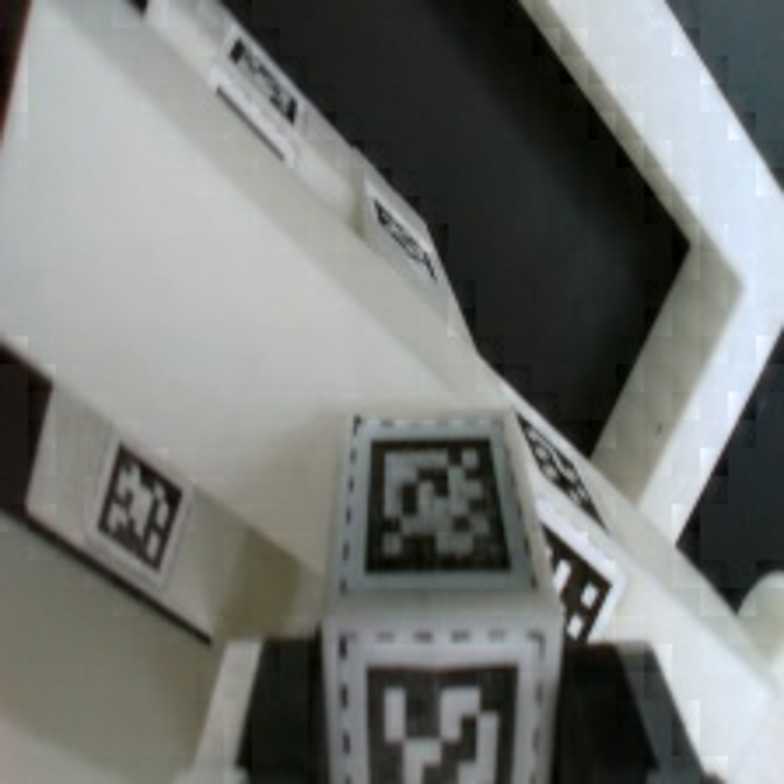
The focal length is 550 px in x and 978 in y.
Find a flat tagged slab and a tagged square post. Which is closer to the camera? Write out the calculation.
Flat tagged slab: at (141, 386), depth: about 9.2 cm
Tagged square post: at (439, 596), depth: about 6.9 cm
Comparison: 6.9 < 9.2
Answer: tagged square post
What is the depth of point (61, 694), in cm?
11.1
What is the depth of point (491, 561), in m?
0.072
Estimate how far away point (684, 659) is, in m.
0.124
